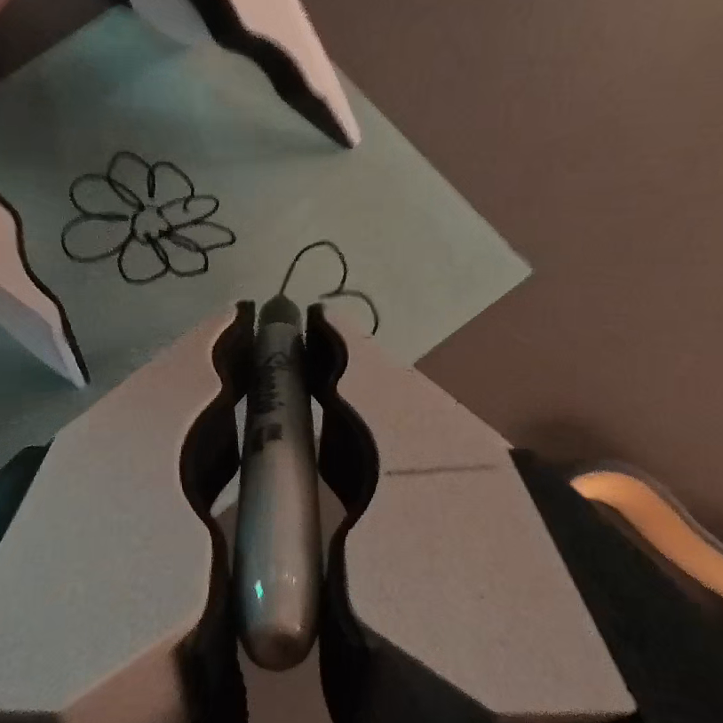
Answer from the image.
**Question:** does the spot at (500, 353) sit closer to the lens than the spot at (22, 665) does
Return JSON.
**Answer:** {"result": false}

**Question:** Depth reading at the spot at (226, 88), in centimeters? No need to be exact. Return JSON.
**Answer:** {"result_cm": 23}

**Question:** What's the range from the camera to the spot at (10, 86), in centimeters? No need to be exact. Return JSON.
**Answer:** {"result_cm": 22}

